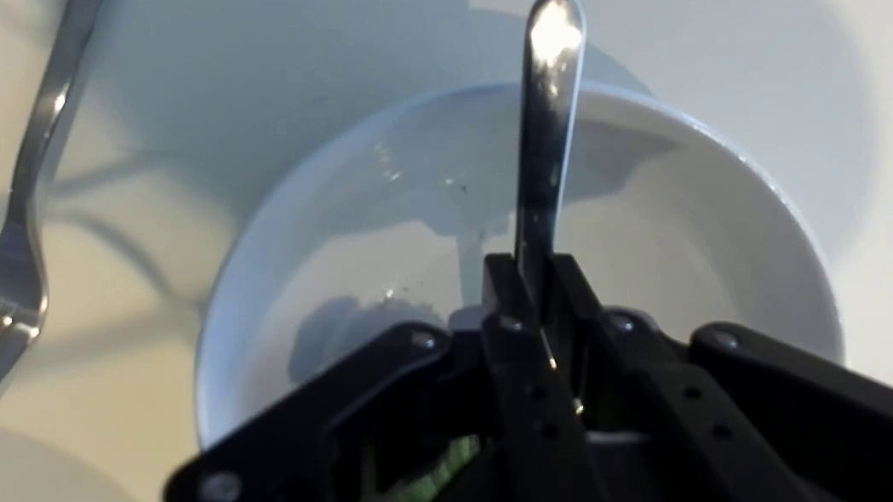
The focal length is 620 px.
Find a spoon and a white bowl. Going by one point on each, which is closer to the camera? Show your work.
Spoon: pixel (547, 107), depth ≈ 15.4 cm
White bowl: pixel (750, 259), depth ≈ 20.1 cm
Compare the depths: 15.4 < 20.1
Answer: spoon
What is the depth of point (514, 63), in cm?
21.3
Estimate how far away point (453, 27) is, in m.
0.211
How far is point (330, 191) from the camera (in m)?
0.204
